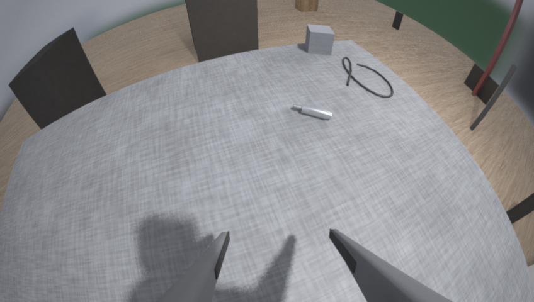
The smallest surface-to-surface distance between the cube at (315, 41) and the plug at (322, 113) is 5.9 inches.
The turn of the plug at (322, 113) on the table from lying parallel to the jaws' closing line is 21 deg.
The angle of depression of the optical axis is 54 deg.
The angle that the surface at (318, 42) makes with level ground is 90 deg.
